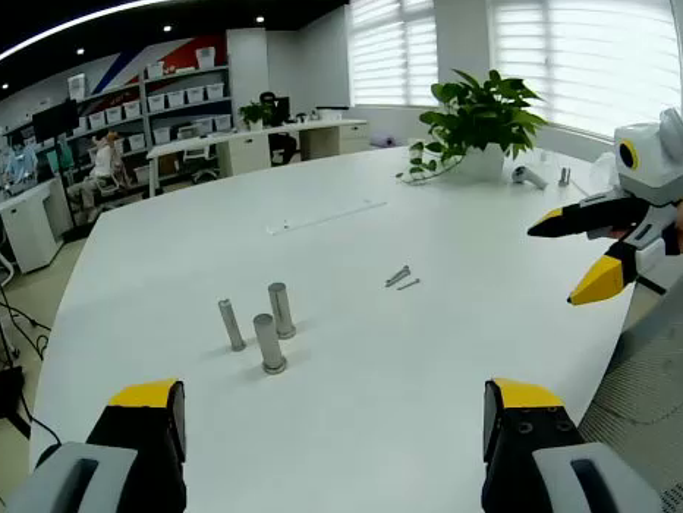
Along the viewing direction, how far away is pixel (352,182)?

914 millimetres

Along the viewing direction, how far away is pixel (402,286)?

428 millimetres

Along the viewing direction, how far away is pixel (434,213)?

668 millimetres

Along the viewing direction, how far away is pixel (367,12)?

3300 millimetres

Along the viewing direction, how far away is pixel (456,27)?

2266 millimetres

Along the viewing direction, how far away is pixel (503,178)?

963 millimetres

